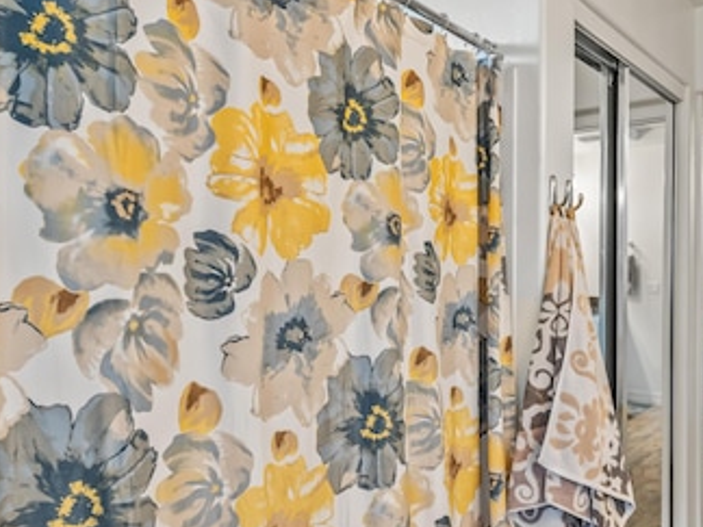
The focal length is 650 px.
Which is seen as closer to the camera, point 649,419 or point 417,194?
point 417,194

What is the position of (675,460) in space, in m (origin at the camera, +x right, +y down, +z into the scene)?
(1.42, 0.87, 2.68)

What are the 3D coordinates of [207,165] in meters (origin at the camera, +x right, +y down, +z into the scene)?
(-0.23, -0.15, 1.07)

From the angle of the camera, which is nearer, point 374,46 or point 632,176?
point 374,46

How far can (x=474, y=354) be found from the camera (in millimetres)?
1596

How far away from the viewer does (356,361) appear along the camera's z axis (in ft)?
4.26

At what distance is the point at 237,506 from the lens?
3.46ft

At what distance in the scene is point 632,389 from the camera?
237 centimetres

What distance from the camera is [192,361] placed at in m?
1.02

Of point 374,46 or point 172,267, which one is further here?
point 374,46

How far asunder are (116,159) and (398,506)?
2.83ft

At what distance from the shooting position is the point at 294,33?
1.24 meters

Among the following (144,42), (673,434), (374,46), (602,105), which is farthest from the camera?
(673,434)

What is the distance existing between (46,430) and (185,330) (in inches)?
9.5

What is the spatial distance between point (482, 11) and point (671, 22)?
124 centimetres

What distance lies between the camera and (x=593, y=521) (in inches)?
60.9

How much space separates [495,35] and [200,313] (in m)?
1.21

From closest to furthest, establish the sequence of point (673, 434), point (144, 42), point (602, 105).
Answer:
1. point (144, 42)
2. point (602, 105)
3. point (673, 434)

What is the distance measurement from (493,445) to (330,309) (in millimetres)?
642

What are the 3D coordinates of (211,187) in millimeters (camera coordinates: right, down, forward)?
(-224, -119, 1076)

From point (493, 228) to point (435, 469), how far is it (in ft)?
2.07

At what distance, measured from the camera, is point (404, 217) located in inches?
56.6

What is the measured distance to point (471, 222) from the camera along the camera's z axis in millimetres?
1611
